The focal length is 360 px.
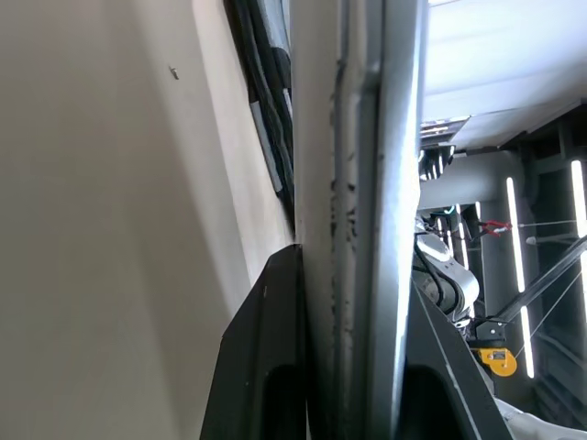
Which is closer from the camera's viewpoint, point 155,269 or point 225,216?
point 155,269

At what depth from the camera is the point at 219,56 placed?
27.6 centimetres

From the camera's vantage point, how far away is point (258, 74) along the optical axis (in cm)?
34.1

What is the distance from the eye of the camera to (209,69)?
0.806ft

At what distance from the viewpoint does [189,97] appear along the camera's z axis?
0.660 ft

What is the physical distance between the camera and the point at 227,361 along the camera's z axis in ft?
0.203

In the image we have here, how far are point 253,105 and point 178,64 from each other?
0.157m

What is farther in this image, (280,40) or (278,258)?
(280,40)

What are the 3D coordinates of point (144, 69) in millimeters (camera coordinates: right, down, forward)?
(-65, -67, 157)

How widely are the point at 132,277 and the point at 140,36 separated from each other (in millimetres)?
109

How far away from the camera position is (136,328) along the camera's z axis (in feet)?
0.386

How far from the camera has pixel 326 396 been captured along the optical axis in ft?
0.207

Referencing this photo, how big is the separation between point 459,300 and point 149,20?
1.213ft

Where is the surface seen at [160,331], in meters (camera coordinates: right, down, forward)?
(-0.047, 0.039, 0.129)

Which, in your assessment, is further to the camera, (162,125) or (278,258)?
(162,125)

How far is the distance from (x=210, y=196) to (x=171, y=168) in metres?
0.040

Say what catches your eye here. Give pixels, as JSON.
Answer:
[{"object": "slab", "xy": [367, 182]}]

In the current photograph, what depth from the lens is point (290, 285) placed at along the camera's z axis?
72 mm
